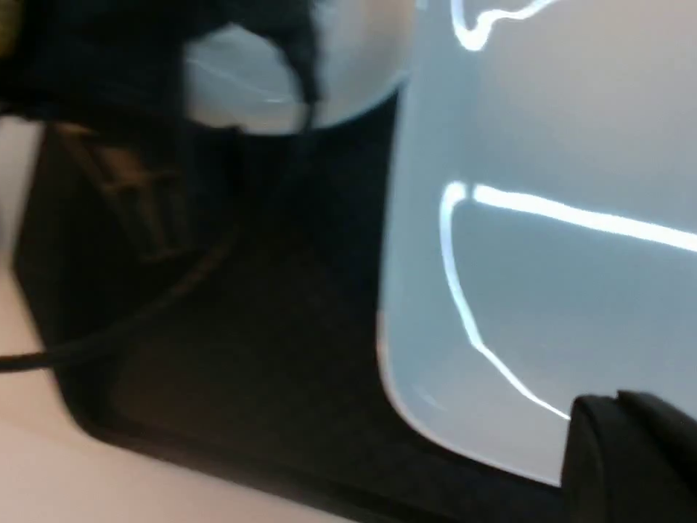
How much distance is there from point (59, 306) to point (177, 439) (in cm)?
8.8

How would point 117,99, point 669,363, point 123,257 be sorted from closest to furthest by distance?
point 117,99, point 669,363, point 123,257

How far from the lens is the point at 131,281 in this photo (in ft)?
1.056

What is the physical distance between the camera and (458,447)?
28.1 cm

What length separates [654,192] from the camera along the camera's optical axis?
27.9cm

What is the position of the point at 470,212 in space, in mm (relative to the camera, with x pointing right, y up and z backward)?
(55, 22, -294)

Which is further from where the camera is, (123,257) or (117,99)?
(123,257)

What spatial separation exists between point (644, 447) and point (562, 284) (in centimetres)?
19.9

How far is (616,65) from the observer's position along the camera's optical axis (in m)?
0.288

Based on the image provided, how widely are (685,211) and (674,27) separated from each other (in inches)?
3.18

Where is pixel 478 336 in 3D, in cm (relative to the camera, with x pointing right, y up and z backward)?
(5.7, -3.3, -28.6)

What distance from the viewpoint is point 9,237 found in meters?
0.339

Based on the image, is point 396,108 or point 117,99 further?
point 396,108

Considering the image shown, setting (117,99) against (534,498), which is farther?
(534,498)

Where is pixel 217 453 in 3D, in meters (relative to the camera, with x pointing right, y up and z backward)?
(-0.060, -0.088, -0.305)

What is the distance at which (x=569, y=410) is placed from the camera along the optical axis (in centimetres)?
27.5

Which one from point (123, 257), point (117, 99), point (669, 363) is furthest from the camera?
point (123, 257)

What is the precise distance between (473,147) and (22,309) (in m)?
0.233

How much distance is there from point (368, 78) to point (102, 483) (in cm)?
22.8

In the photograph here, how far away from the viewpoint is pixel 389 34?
301 mm

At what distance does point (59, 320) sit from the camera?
327 mm

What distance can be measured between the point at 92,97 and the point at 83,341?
15.3cm

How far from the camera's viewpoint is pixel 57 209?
33.1cm
